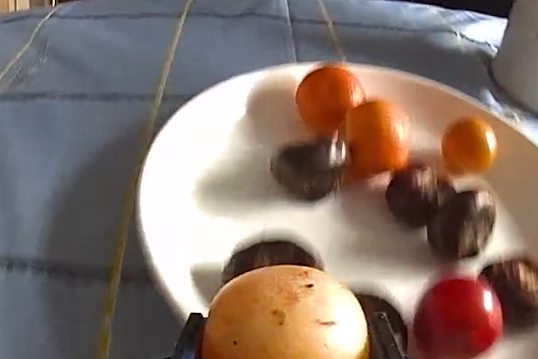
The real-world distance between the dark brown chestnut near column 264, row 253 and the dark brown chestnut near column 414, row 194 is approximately 3.8 inches.
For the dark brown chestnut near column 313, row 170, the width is 1.5 inches.
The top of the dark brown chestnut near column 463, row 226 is 1.8 inches above the work surface.
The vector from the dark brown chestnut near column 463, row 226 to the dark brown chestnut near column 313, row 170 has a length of 3.2 inches.
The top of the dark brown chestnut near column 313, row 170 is 1.6 inches above the work surface.
